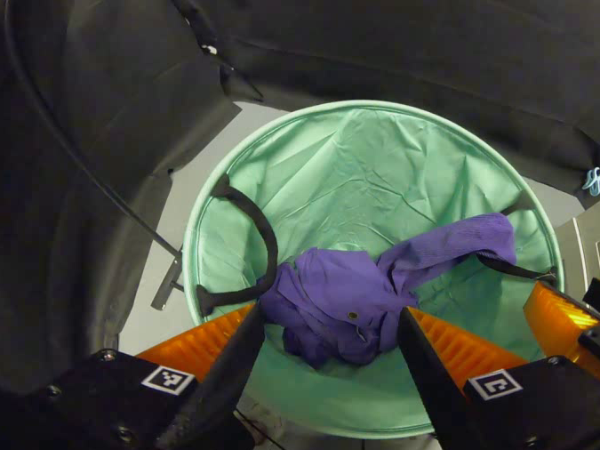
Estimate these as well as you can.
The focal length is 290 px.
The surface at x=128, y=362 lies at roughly eight centimetres from the camera.
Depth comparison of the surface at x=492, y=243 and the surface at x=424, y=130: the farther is the surface at x=424, y=130.
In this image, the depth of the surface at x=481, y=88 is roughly fifty-eight centimetres.
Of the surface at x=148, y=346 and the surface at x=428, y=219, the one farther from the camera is the surface at x=148, y=346.
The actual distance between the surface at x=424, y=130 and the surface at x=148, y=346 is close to sixty-six centimetres.
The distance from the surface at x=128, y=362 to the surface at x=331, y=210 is thirty-eight centimetres.
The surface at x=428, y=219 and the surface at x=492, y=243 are sixteen centimetres apart.
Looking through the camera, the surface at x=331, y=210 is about forty-three centimetres away.
